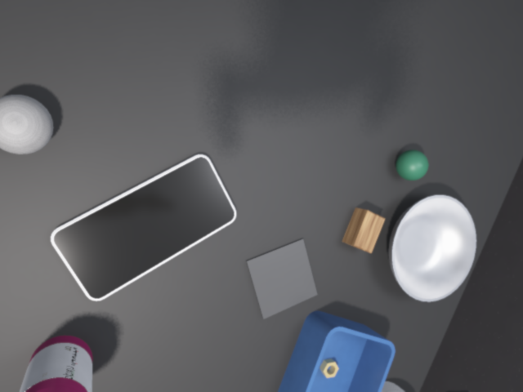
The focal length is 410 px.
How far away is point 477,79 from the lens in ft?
1.596

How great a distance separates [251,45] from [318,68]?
0.240 feet

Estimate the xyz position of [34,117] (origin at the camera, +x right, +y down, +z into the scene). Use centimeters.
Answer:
(-15.8, -5.4, 29.2)

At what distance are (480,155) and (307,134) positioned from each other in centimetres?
23.7

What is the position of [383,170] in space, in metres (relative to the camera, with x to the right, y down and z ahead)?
(0.132, -0.028, 0.450)

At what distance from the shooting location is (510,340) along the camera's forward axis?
0.704 metres

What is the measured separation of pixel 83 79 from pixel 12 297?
0.599 feet

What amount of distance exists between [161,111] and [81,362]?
0.691 feet

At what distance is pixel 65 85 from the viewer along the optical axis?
0.332 meters

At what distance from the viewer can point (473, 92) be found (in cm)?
48.6

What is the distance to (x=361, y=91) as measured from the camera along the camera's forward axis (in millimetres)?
431

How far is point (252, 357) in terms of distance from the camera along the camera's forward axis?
0.414 metres

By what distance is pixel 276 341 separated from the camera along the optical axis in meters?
0.423

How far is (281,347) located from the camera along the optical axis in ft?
1.395

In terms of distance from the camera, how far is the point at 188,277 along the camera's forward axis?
1.257 feet

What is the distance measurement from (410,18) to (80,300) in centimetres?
42.9

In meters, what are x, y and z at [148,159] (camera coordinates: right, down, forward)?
(-0.098, -0.032, 0.360)
